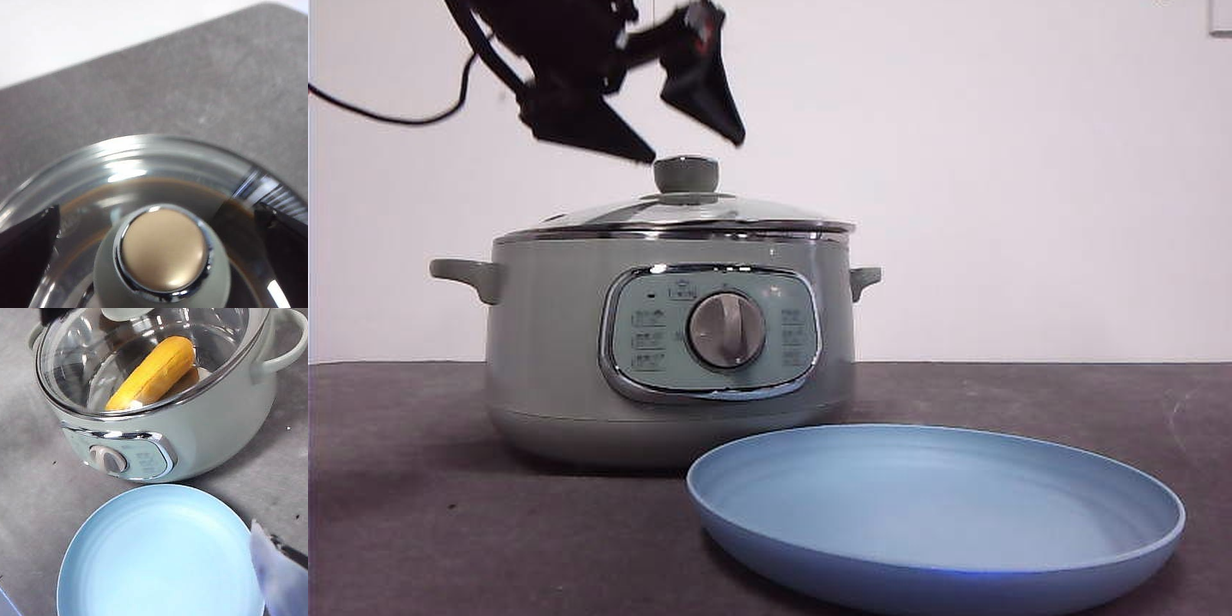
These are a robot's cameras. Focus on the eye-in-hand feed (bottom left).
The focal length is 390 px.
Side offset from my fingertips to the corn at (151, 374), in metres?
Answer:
Right by 0.035 m
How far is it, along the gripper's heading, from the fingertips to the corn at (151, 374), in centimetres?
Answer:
~31.3 cm
